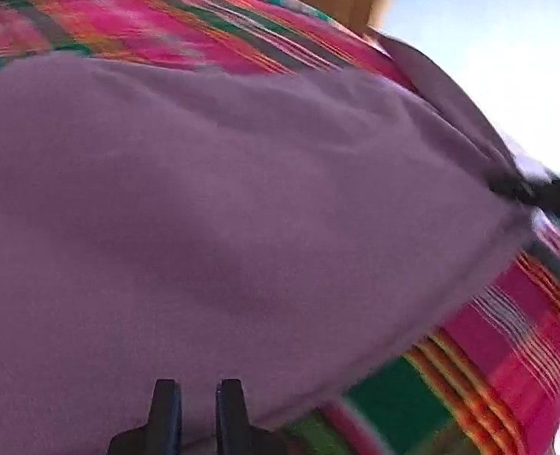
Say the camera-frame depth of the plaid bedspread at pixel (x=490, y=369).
~189 mm.
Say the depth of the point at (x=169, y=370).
~134 mm.
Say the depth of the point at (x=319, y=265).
~190 mm.
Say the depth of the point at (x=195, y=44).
~408 mm.
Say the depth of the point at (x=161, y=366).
~134 mm.
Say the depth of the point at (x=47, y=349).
~123 mm.
